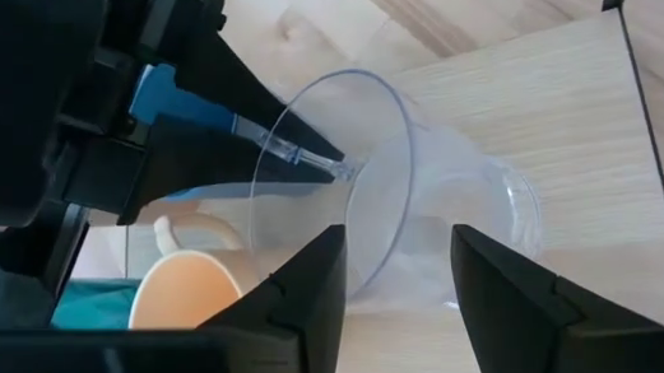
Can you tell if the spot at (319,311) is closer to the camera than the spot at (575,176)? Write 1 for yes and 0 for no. 1
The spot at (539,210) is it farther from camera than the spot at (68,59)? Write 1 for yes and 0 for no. 1
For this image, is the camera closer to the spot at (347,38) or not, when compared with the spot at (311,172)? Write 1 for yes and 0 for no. 0
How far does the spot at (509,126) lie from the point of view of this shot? Estimated at 8.8 inches.
